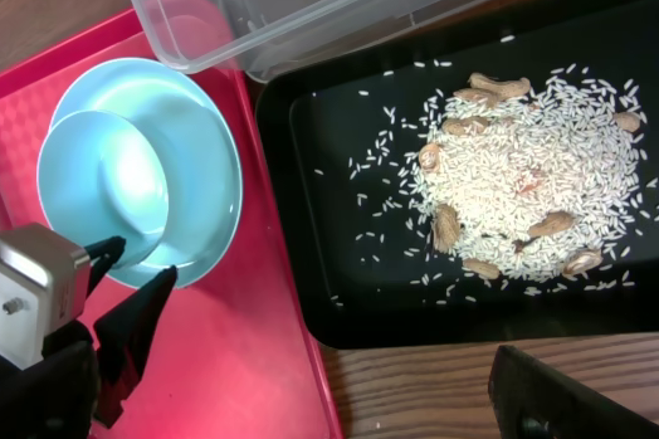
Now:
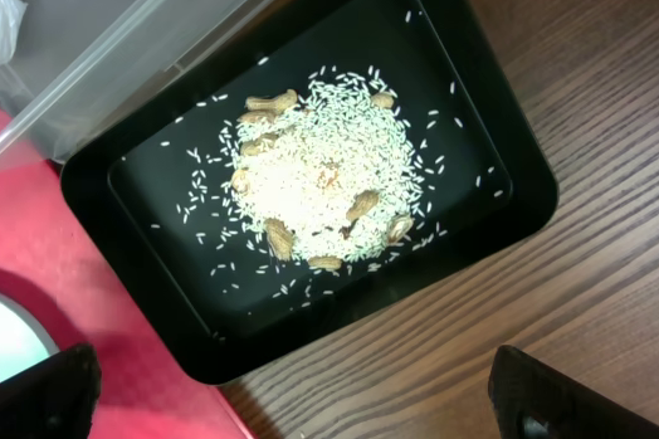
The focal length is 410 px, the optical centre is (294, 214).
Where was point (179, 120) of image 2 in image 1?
[388, 73]
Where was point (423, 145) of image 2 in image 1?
[651, 184]
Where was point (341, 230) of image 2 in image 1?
[515, 242]
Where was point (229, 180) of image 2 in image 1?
[416, 151]
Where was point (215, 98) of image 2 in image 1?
[437, 63]
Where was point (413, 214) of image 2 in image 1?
[603, 253]
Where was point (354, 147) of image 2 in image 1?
[569, 162]
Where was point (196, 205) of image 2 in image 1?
[370, 165]
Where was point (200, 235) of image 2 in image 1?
[361, 197]
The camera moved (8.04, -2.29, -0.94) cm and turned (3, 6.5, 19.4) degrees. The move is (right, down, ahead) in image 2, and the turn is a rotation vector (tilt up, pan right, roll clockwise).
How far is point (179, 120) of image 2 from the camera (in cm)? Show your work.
Match in image 1: (388, 73)
Lens distortion: small
With the camera's turn undone = (388, 73) rotated by (-3, -6.5, -19.4) degrees = (293, 83)
Parallax in x = 293 − 179 = 114 px
Pixels from centre = 293 − 294 = -1 px
Depth = (focal length × move right − pixels from centre × move ahead) / parallax = (410 × 8.04 − (-1) × (-0.94)) / 114 = (3296.4 − 0.94) / 114 = 3295.46 / 114 = 28.9 cm
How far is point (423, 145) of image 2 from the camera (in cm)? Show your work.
Match in image 1: (651, 184)
Lens distortion: small
With the camera's turn undone = (651, 184) rotated by (-3, -6.5, -19.4) degrees = (551, 108)
Parallax in x = 551 − 423 = 128 px
Pixels from centre = 551 − 294 = 257 px
Depth = (focal length × move right − pixels from centre × move ahead) / parallax = (410 × 8.04 − 257 × (-0.94)) / 128 = (3296.4 − (-241.58)) / 128 = 3537.98 / 128 = 27.6 cm
